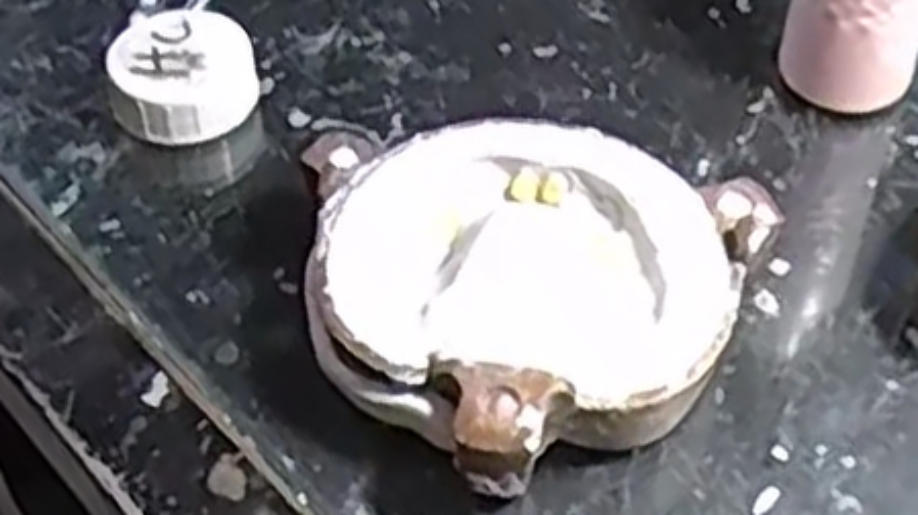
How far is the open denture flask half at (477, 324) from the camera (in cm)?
33.8
